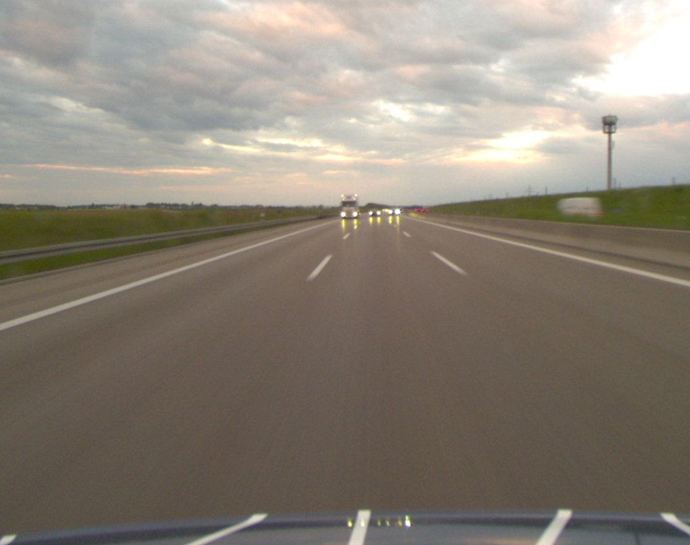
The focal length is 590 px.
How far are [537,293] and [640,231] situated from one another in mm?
7285

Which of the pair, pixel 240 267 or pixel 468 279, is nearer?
pixel 468 279

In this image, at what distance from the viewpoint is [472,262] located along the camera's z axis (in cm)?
1727

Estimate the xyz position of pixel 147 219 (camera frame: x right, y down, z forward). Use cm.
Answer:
(-1073, -299, 3265)

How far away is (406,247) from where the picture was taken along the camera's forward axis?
24349 mm

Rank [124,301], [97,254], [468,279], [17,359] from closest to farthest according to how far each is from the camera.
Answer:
[17,359] < [124,301] < [468,279] < [97,254]

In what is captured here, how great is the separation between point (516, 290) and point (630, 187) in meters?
76.0

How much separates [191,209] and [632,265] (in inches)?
1234

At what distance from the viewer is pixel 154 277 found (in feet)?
51.8

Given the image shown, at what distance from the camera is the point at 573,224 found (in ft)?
72.5

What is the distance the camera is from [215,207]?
47234 millimetres

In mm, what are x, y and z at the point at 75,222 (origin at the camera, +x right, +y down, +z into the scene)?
(-11045, -2146, 24749)

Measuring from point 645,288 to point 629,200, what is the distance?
219 ft

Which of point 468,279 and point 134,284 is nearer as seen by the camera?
point 468,279

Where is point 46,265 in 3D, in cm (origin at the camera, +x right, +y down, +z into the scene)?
(-846, -27, 1722)

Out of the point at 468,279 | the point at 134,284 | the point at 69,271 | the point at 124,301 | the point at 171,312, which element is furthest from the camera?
the point at 69,271

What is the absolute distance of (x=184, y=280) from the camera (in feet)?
49.2

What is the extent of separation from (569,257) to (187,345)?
13.3 m

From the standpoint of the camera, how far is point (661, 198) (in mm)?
63178

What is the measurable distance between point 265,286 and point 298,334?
17.0 ft

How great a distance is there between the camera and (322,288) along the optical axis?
41.6 feet

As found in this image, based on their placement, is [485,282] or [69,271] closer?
[485,282]

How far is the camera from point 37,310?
10963 mm
